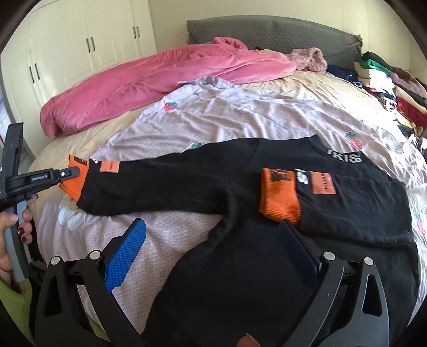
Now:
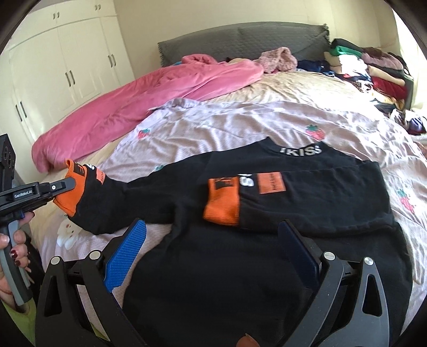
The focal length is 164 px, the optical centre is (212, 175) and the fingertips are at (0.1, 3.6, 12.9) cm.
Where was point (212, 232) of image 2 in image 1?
[270, 230]
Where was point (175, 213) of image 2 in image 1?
[227, 202]
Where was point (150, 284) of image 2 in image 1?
[194, 291]
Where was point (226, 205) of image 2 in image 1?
[285, 200]
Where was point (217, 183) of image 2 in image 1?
[273, 175]
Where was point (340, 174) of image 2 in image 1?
[377, 187]
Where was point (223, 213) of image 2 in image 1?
[284, 210]
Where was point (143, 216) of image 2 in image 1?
[176, 201]
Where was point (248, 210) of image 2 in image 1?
[308, 210]
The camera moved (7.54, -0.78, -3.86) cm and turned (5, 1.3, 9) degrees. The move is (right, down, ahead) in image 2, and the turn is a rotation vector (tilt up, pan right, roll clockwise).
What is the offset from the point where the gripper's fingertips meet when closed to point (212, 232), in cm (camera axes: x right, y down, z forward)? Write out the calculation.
In image 1: (270, 230)
Lens distortion: too large to triangulate
Depth ≈ 21.1 cm
Right of the camera ≈ 0.0 cm
Down from the camera ≈ 7.7 cm
From the fingertips = (right, down, depth) - fingertips = (0.0, 7.7, 21.1) - (0.1, 3.6, 12.9) = (-0.1, 4.1, 8.2) cm
Between the fingers? no
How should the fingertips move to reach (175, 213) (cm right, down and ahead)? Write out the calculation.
In image 1: (227, 202)
Lens distortion: small
Without the rotation = (227, 202) rotated by (-5, -1.3, -9) degrees = (229, 214)
Parallax in x = 229 - 175 = 54 px
Pixels from centre = 229 - 212 = 17 px
Depth = (focal length · move right - pixels from centre · move ahead) / parallax = (164 · 7.54 - 17 · (-3.86)) / 54 = (1236.56 - (-65.62)) / 54 = 1302.18 / 54 = 24.1 cm
Right of the camera ≈ -5.7 cm
Down from the camera ≈ 5.8 cm
From the fingertips = (right, down, depth) - fingertips = (-5.7, 5.8, 24.1) - (0.1, 3.6, 12.9) = (-5.8, 2.2, 11.2) cm
Between the fingers? no
